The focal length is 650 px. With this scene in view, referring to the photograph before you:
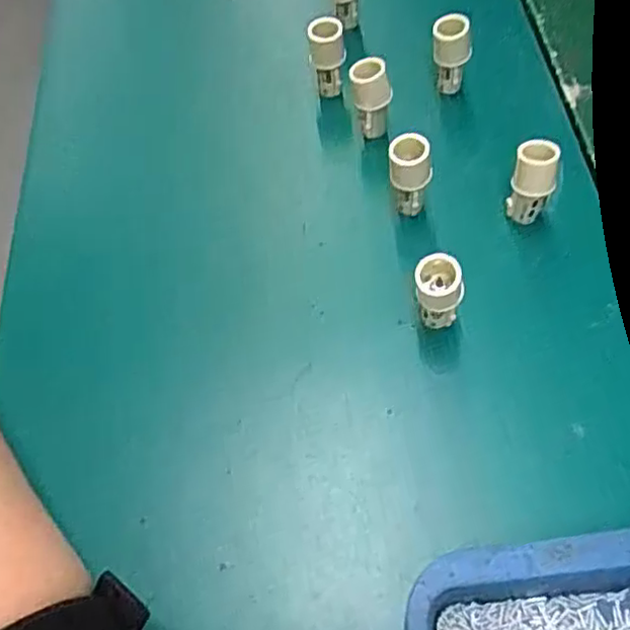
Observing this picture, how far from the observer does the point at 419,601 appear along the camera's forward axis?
224 millimetres

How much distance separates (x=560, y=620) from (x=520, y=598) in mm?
15

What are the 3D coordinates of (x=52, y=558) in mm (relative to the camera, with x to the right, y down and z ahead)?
(-83, 77, 207)

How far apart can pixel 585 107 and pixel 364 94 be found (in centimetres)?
12.4

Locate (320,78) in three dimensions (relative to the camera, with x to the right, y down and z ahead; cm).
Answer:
(0.3, -13.4, 37.0)

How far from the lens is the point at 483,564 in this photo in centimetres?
22.9

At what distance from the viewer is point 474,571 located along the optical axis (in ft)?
0.749

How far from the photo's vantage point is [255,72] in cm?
47.1

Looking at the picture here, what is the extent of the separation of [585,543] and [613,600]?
29mm

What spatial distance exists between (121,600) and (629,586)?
182 mm

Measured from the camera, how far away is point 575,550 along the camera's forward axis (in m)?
0.228

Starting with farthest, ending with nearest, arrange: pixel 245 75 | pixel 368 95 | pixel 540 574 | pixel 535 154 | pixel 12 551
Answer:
pixel 245 75 > pixel 368 95 > pixel 535 154 > pixel 540 574 > pixel 12 551

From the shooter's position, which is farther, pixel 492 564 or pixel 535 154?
pixel 535 154

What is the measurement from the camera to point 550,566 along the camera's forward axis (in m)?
0.227

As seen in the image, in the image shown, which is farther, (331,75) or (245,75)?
(245,75)

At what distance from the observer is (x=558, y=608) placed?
9.36 inches

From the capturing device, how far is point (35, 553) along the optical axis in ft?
0.675

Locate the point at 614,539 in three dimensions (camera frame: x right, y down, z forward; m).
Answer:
(0.105, 0.079, 0.229)

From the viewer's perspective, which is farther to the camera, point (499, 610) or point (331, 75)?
point (331, 75)

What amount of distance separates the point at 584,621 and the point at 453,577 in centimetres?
5.3

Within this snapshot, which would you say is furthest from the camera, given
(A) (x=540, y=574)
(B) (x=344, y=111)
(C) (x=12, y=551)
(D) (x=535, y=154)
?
(B) (x=344, y=111)

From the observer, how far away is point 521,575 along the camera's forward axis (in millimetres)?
227

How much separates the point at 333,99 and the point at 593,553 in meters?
0.270
